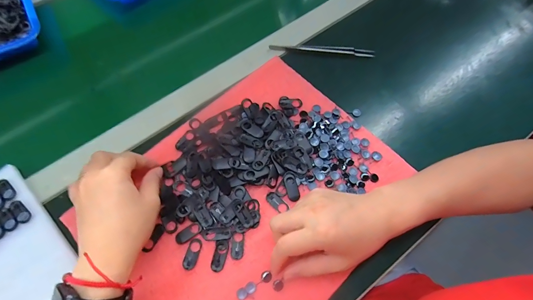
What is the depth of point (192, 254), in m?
0.296
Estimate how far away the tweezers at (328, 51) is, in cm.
40.8
